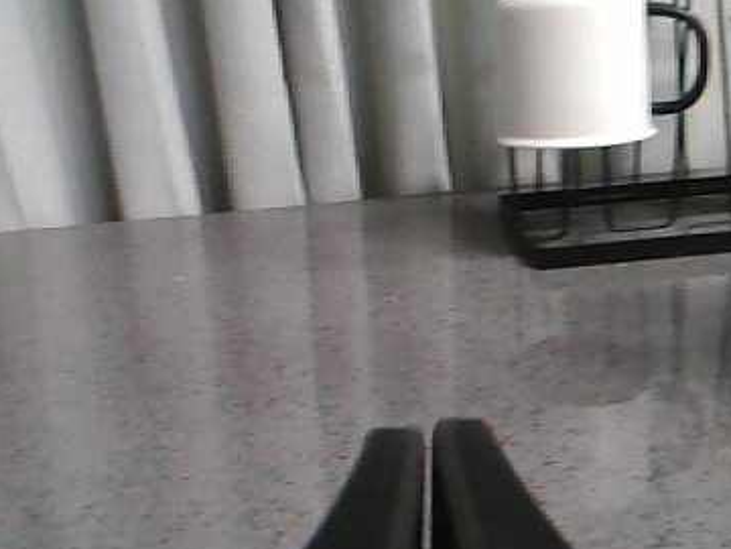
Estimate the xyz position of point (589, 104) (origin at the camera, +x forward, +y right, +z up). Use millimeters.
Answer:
(547, 125, 95)

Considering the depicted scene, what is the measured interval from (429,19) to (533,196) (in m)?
0.167

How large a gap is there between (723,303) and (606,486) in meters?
0.197

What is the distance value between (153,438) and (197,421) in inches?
0.82

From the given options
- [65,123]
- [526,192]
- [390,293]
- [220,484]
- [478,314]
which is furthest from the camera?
[65,123]

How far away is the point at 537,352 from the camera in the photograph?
486 millimetres

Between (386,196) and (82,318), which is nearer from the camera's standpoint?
(82,318)

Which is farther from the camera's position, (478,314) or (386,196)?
(386,196)

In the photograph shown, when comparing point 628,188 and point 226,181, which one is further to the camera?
point 226,181

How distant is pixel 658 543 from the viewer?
0.335 m

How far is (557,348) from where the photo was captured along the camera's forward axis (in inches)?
19.26

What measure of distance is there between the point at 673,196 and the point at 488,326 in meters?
0.247

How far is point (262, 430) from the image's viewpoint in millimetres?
439

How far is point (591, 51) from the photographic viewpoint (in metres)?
0.539

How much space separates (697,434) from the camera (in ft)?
1.309

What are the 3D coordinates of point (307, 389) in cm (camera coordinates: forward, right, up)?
(47.5, -2.7, -5.4)

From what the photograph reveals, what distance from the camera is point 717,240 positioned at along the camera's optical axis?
0.601 metres

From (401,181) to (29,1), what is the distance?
30.4cm

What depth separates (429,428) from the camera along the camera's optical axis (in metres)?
0.426

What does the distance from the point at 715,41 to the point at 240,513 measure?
463 millimetres

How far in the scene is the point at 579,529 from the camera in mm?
347

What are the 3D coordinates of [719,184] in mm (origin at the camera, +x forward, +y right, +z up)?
(704, 257, 65)

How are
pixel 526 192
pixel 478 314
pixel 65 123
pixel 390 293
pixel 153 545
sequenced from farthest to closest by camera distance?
pixel 65 123 → pixel 526 192 → pixel 390 293 → pixel 478 314 → pixel 153 545
